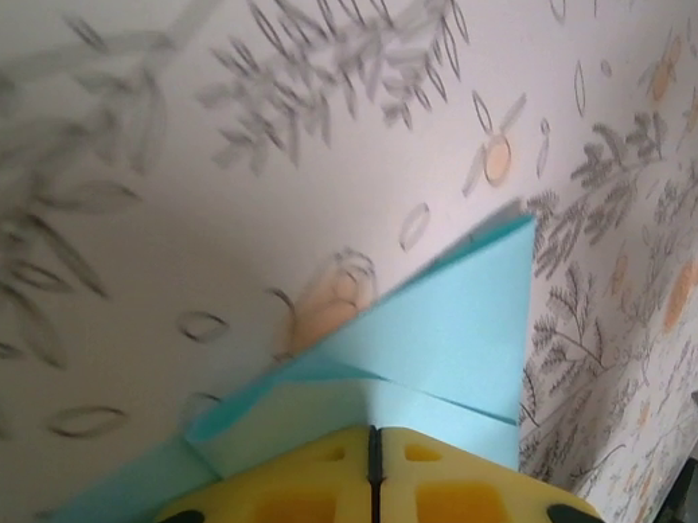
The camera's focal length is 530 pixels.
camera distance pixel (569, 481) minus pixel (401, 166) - 12.2 cm
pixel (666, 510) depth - 44.9 cm
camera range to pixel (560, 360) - 15.7 cm
